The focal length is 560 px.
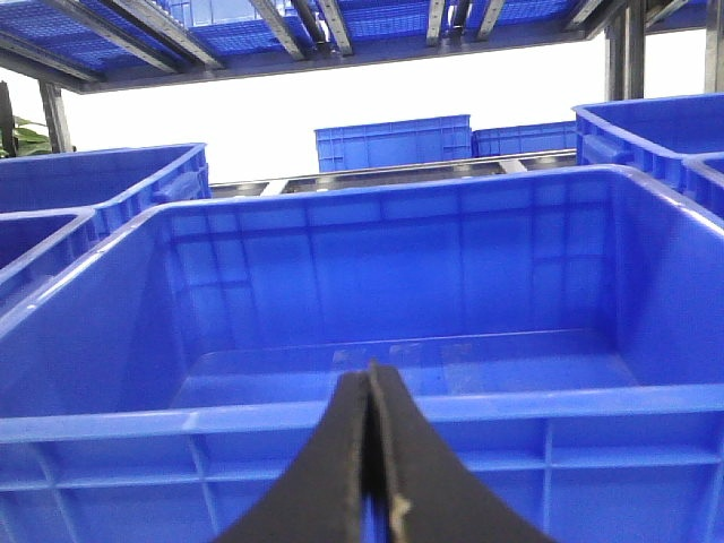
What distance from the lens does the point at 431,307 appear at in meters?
0.54

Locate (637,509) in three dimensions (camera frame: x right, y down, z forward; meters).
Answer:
(0.113, 0.102, 0.229)

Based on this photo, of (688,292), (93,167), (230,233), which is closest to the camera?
(688,292)

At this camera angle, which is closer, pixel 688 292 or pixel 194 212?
pixel 688 292

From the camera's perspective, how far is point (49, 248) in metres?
0.44

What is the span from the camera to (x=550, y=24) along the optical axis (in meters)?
2.02

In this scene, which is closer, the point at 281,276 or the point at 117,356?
the point at 117,356

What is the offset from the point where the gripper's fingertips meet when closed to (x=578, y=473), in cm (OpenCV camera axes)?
(8.4, 5.3, 10.6)

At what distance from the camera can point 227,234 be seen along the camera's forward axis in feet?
1.72

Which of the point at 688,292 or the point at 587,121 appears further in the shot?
the point at 587,121

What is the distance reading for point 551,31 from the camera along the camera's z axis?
2.03 meters

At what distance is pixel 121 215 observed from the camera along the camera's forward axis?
0.56 meters

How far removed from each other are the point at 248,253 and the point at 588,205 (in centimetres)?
31.3

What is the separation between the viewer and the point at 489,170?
116.2 cm

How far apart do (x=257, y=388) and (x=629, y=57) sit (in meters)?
1.80

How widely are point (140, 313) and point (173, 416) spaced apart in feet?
0.85

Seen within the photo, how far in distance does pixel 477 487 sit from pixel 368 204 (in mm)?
437

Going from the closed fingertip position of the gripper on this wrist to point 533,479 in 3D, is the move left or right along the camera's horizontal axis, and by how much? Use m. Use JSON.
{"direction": "right", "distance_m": 0.067}

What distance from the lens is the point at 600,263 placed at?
51.1cm

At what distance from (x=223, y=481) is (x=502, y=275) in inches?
14.08

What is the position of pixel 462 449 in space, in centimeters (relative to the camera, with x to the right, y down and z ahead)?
(4.1, 7.6, 22.2)

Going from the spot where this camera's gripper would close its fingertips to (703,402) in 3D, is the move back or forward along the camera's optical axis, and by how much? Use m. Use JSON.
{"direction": "forward", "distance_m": 0.083}

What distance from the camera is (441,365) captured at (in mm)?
516

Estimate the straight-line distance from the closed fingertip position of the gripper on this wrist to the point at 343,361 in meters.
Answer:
0.42

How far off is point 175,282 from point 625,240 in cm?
40.3

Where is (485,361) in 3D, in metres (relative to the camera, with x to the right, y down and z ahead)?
(0.117, 0.095, 0.514)

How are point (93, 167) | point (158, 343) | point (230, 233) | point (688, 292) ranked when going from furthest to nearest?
point (93, 167)
point (230, 233)
point (158, 343)
point (688, 292)
